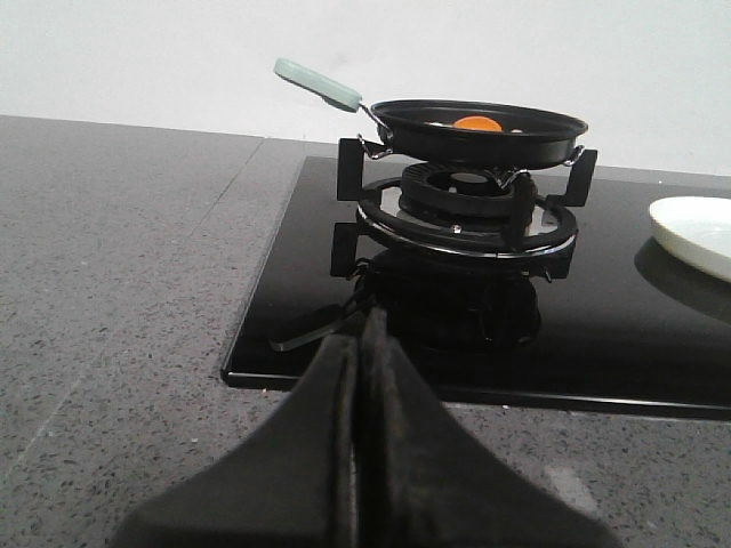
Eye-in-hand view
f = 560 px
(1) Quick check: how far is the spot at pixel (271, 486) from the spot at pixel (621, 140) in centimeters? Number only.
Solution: 77.0
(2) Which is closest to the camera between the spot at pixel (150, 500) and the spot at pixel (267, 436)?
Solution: spot at pixel (267, 436)
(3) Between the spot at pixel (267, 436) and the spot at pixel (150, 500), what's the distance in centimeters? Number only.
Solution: 14.0
